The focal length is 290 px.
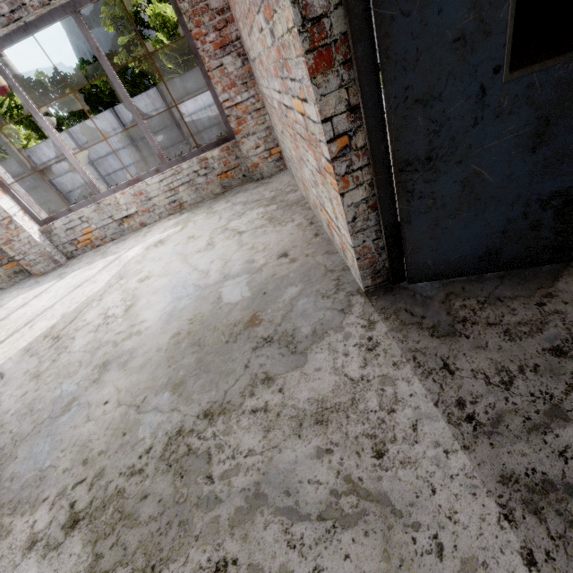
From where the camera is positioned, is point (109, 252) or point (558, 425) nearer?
point (558, 425)

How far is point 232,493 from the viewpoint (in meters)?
1.40

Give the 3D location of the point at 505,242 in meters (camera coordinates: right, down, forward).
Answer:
(1.28, -0.26, 1.68)

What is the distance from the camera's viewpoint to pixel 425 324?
172 cm

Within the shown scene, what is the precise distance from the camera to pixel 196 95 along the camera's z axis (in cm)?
1630

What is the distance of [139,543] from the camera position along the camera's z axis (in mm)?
1385

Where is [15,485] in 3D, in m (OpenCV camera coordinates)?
(-1.81, 1.33, 1.91)

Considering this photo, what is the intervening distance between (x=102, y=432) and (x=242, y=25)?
4.11 m

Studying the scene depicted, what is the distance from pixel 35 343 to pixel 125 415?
229 cm

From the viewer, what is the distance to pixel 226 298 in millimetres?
2672

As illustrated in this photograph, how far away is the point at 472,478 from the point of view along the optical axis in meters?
1.13

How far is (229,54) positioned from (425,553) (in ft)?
17.3

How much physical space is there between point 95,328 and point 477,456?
3.49 metres

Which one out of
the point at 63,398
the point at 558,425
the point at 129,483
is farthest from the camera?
the point at 63,398

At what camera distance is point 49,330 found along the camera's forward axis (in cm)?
350

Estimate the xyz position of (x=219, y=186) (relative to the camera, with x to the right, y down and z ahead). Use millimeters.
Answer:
(-1200, -1797, 5156)

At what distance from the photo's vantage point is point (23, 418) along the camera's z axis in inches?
94.8

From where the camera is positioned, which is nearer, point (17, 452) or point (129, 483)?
point (129, 483)

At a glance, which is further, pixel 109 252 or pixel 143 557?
pixel 109 252

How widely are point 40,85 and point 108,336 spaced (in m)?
23.2

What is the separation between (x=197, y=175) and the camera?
4.98 meters

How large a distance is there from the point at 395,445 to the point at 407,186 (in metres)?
1.30

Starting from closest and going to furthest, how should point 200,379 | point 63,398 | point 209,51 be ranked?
point 200,379 → point 63,398 → point 209,51
